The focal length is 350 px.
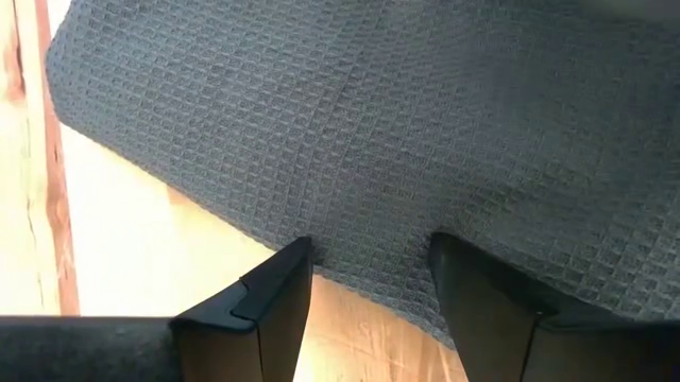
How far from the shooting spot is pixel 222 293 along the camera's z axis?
0.224 feet

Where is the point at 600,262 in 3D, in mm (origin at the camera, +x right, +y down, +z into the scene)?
(67, 18, 88)

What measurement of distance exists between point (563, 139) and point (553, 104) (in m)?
0.010

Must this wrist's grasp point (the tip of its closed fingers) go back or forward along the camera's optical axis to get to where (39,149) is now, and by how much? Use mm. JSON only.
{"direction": "forward", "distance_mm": 33}

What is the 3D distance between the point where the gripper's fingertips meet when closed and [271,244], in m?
0.033

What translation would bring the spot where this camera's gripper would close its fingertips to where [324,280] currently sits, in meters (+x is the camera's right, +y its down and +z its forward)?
(-0.016, 0.009, 0.002)

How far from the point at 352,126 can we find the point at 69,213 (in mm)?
120

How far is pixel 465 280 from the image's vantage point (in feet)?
0.272

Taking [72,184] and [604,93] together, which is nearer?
[604,93]

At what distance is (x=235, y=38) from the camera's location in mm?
114

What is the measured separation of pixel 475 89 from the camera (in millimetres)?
100

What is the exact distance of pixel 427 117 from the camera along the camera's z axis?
0.101 m

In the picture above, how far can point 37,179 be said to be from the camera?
0.461ft

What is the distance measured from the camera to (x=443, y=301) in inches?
3.77

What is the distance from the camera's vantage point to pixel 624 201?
89 millimetres

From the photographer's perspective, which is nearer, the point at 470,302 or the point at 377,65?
the point at 470,302

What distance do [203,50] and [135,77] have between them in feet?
0.086

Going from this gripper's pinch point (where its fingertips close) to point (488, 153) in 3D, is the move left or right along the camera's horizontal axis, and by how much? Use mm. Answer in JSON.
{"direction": "right", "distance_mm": 30}

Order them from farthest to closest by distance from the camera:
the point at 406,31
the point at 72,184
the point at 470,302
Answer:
the point at 72,184, the point at 406,31, the point at 470,302

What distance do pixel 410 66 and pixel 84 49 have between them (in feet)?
0.373

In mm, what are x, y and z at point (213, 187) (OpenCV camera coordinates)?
(-43, -2, 112)

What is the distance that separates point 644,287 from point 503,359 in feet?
0.160

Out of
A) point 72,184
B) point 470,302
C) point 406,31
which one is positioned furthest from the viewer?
point 72,184

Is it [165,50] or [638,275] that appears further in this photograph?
[165,50]

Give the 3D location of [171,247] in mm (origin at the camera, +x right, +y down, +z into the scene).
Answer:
(-64, 20, 127)

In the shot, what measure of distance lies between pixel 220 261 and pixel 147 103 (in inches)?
2.37

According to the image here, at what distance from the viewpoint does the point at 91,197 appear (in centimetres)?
13.5
